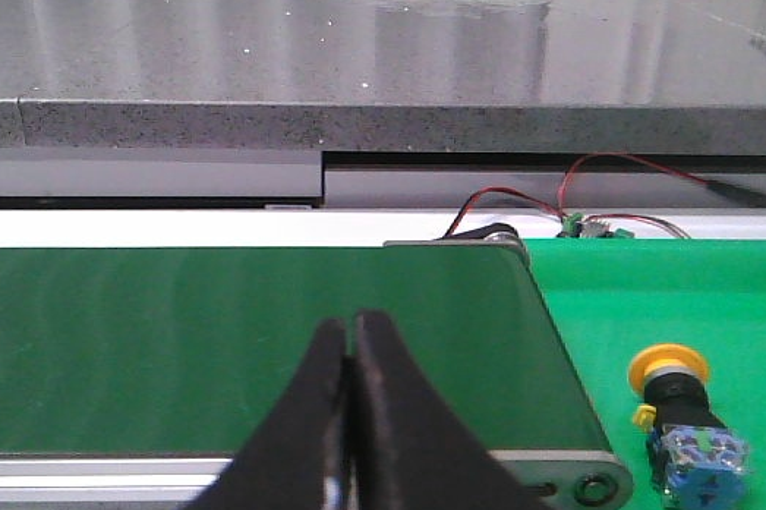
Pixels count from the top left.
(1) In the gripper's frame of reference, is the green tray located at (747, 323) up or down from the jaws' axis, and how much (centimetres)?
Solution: Move the gripper 17.1cm down.
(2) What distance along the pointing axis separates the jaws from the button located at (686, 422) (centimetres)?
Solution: Something like 17.3cm.
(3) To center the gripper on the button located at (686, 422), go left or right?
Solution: Should be right.
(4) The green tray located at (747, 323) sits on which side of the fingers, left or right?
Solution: Right, judging by the image.
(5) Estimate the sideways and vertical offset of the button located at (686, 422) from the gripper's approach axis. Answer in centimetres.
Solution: The gripper should go 15.0cm right and 15.1cm down.
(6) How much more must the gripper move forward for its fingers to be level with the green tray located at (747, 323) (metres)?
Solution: 0.288m ahead.
